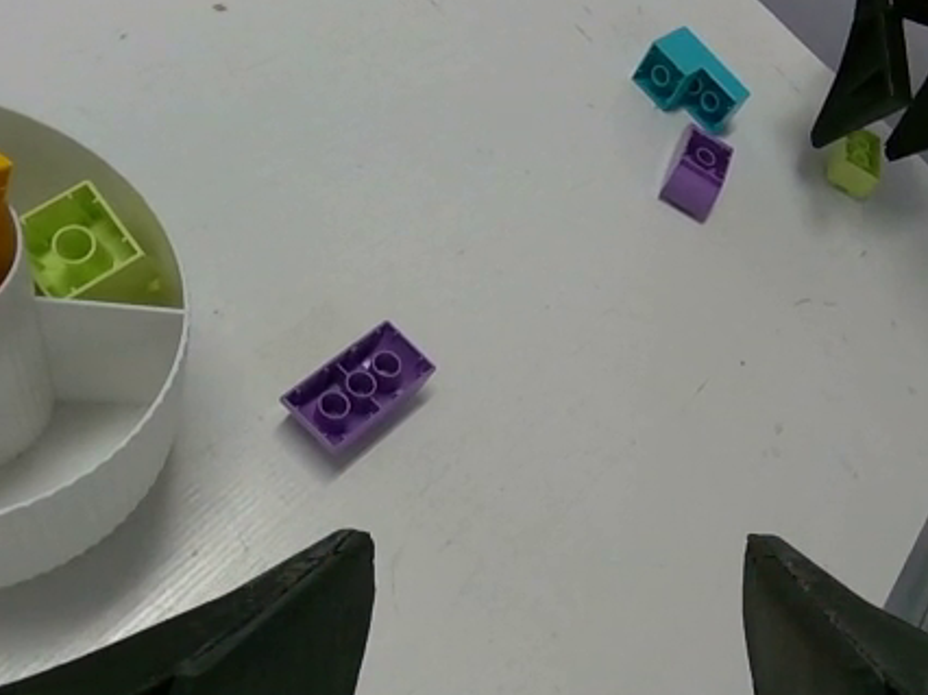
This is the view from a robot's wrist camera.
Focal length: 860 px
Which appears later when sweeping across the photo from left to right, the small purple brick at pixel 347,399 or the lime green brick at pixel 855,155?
The lime green brick
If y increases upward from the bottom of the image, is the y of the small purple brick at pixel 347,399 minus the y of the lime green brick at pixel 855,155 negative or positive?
Negative
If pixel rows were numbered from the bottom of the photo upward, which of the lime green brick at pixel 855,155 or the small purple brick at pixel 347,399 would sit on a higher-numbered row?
The lime green brick
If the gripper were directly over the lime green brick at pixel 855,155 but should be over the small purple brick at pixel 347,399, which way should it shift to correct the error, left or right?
Left
